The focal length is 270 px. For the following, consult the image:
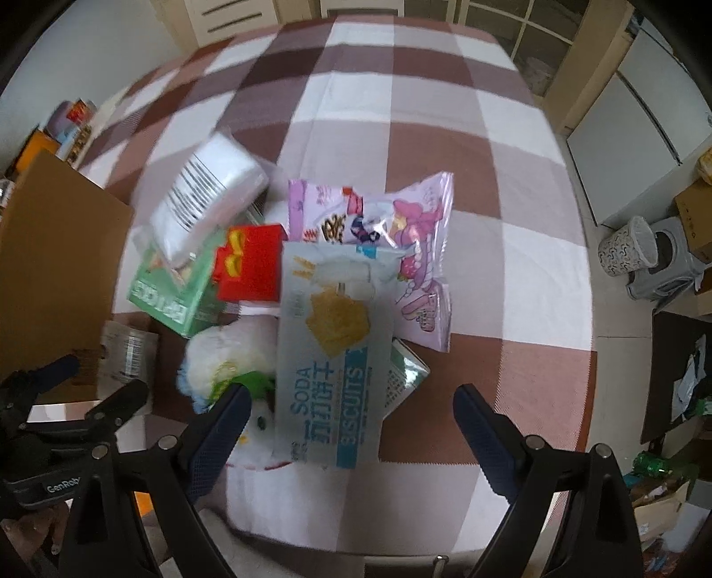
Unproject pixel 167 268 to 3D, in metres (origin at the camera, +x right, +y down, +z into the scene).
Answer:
(-0.138, -0.029, 0.170)

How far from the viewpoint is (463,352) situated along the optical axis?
0.19m

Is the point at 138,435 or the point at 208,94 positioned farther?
the point at 208,94

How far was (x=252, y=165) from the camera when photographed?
0.14 m

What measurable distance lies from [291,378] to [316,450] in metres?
0.04

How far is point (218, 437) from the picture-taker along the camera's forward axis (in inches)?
3.25

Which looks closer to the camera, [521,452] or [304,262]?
[521,452]

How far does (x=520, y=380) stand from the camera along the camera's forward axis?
17.8 cm

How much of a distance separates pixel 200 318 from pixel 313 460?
0.412ft

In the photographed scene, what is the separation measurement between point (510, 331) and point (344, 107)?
26.7cm

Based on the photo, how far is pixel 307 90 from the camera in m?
0.24

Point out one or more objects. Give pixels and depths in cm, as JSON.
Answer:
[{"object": "biscuit packet", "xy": [328, 347], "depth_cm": 13.1}, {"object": "plush toy", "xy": [232, 359], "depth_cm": 14.1}]

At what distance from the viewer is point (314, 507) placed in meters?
0.18

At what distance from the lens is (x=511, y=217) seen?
0.20 m

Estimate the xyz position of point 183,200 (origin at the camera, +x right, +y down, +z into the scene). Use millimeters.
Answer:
(-108, -69, 144)

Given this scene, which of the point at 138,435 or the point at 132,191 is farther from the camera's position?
the point at 132,191

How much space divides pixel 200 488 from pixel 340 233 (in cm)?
14.0

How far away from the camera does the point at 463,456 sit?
17.3 centimetres
